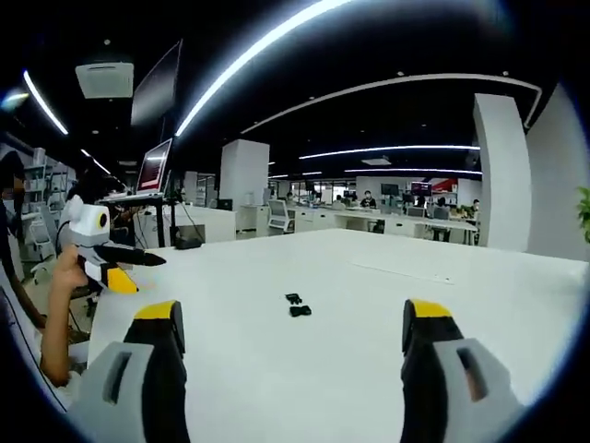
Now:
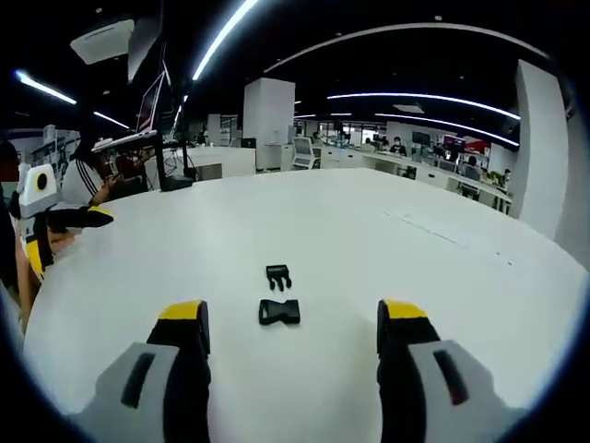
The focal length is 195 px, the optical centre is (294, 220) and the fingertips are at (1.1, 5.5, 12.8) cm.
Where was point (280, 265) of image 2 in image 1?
[293, 293]
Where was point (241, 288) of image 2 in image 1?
[267, 317]
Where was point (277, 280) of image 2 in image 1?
[294, 304]
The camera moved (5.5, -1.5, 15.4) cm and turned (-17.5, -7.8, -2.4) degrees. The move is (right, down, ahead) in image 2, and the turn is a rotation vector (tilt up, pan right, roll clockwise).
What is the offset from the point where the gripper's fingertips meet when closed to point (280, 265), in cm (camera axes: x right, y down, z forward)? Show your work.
In image 1: (293, 293)
Lens distortion: small
Without the rotation = (293, 293) rotated by (17.5, 7.8, 2.4) degrees = (317, 231)
Parallax in x = 317 − 280 = 37 px
Pixels from centre = 317 − 294 = 23 px
Depth = (focal length × move right − pixels from centre × move ahead) / parallax = (195 × 5.5 − 23 × 15.4) / 37 = (1072.5 − 354.2) / 37 = 718.3 / 37 = 19.4 cm
Right of the camera = (x − centre x) × depth / focal length = (280 − 294) × 19.4 / 195 = -1.4 cm
Down from the camera = (y − centre y) × depth / focal length = (265 − 220) × 19.4 / 195 = 4.5 cm
Offset = (right, down, depth) − fingertips = (-1.4, 4.5, 19.4) − (1.1, 5.5, 12.8) = (-2.5, -1.0, 6.6) cm
Between the fingers? no
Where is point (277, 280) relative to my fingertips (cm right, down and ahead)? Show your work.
In image 1: (294, 304)
Lens distortion: too large to triangulate
Estimated depth ≈ 17.5 cm
Right of the camera ≈ -1.6 cm
Down from the camera ≈ 5.6 cm
Offset = (right, down, depth) − fingertips = (-1.6, 5.6, 17.5) − (1.1, 5.5, 12.8) = (-2.7, 0.1, 4.7) cm
Between the fingers? no
